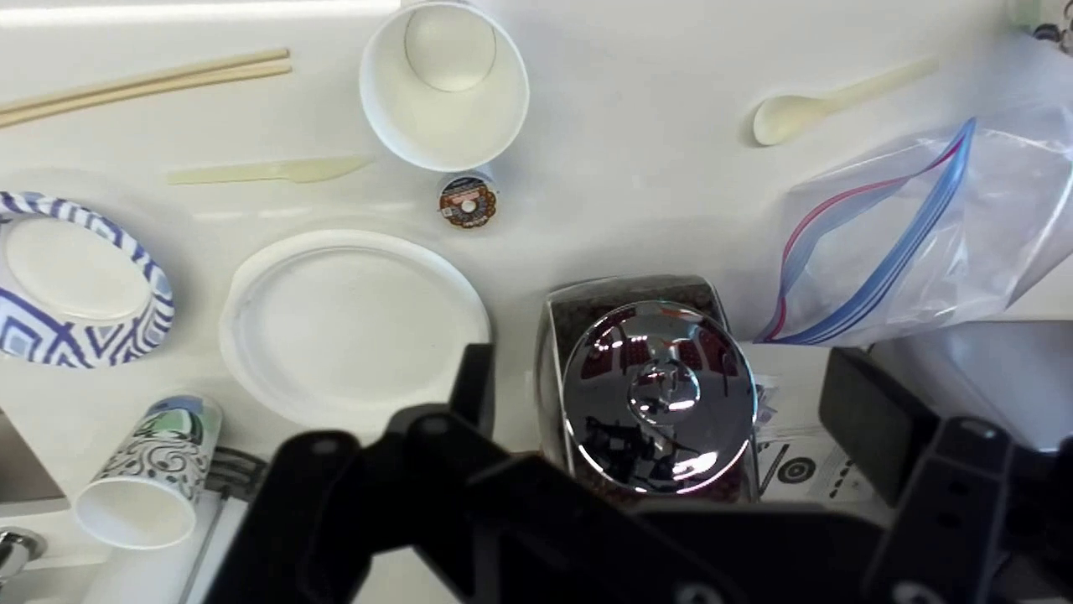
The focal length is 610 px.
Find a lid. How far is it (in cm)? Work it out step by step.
Position in the image: (657, 382)
Edge pixels: (563, 397), (755, 397)
Span in the image = 755 − 563 = 192 px
True span ≈ 13.6 cm
Distance = focal length × true span ÷ span in the image = 610 × 13.6 ÷ 192 = 43.2 cm
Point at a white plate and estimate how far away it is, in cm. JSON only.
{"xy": [355, 315], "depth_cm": 53.1}
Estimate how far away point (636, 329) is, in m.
0.423
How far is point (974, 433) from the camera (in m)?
0.113
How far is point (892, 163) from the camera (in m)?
0.466
